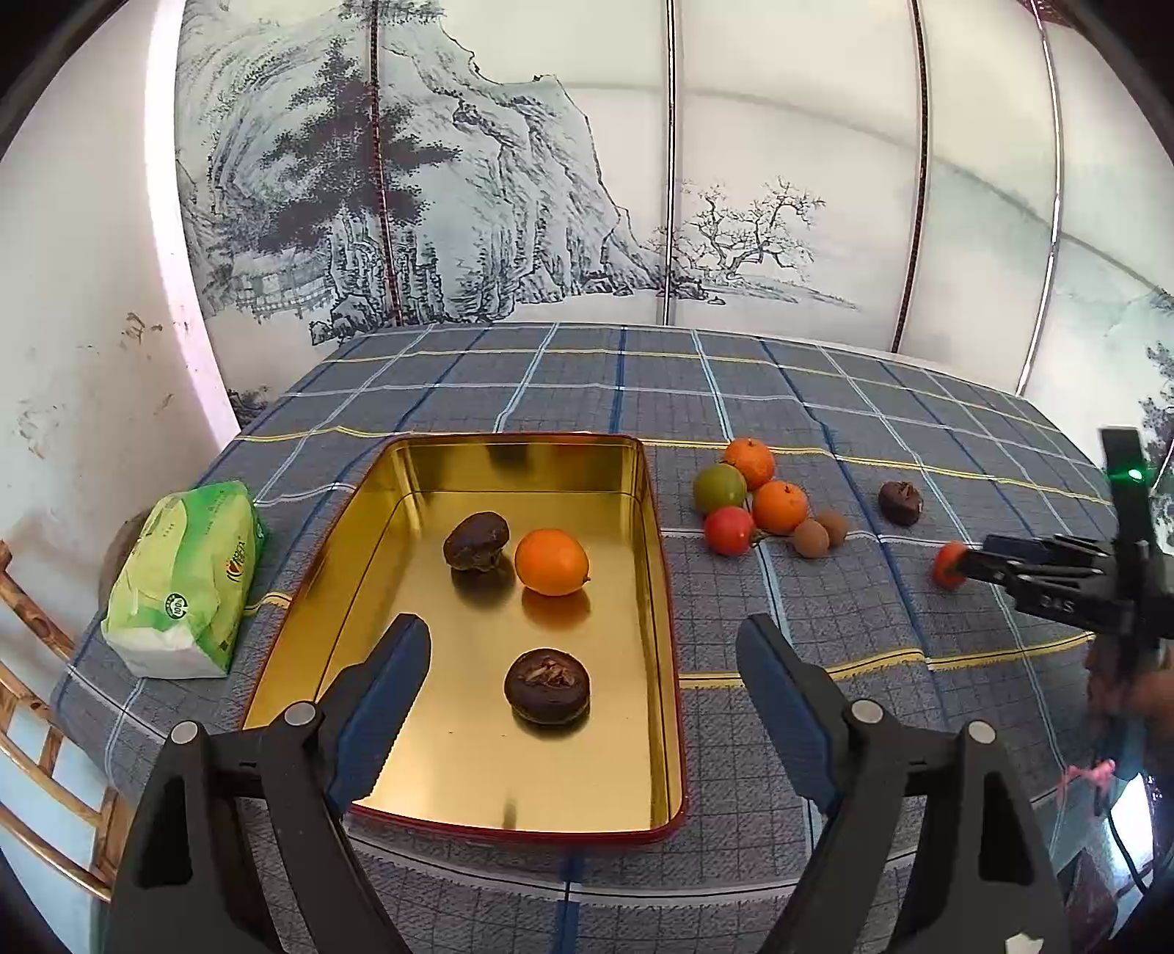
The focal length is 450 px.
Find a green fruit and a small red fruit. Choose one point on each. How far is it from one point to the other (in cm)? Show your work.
Green fruit: at (719, 485), depth ≈ 28.6 cm
Small red fruit: at (727, 528), depth ≈ 26.4 cm
Difference across the image ≈ 2.6 cm
Depth difference = 28.6 - 26.4 = 2.2 cm
Total distance = √(difference across the image² + depth difference²) = √(2.6² + 2.2²) = 3.4 cm
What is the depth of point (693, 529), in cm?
29.8
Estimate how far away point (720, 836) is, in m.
0.14
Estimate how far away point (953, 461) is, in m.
0.37
